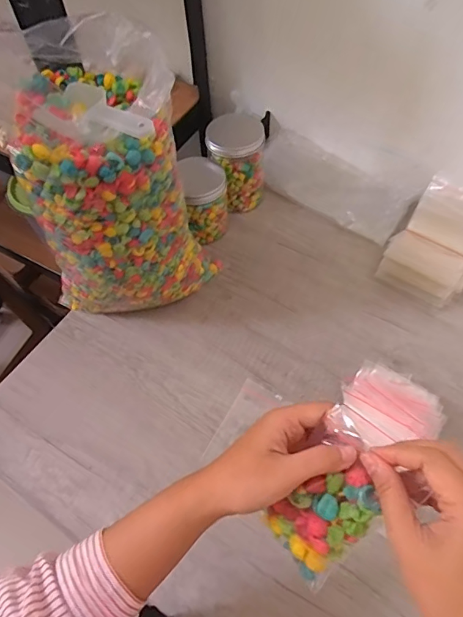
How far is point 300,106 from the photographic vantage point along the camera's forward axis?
77.5 cm

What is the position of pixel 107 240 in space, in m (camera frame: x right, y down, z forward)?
(-0.135, -0.074, 0.482)

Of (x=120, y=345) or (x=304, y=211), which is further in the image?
(x=304, y=211)

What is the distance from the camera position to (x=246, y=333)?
2.084 feet

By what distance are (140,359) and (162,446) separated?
0.129 meters

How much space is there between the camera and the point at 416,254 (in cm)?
65.4

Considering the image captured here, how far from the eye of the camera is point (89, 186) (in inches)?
16.25

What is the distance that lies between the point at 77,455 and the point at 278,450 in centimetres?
33.1

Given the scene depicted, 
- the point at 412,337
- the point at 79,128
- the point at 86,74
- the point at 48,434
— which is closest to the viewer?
the point at 79,128

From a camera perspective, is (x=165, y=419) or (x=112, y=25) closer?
(x=112, y=25)

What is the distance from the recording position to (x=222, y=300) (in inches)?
26.35

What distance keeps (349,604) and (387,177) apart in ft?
1.951

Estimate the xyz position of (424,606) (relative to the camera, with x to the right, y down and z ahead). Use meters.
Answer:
(0.102, 0.158, 0.242)

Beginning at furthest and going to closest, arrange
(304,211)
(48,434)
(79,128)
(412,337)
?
(304,211) → (412,337) → (48,434) → (79,128)

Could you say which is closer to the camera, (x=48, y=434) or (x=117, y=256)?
(x=117, y=256)

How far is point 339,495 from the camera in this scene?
0.300 meters

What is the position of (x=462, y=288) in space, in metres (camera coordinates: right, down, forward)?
(0.319, -0.027, 0.636)

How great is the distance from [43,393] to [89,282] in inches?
6.49

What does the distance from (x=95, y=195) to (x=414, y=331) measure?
1.489 feet

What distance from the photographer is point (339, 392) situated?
0.577 m

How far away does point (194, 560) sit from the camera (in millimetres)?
469

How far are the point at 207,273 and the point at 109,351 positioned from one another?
186 mm

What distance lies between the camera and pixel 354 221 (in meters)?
0.734
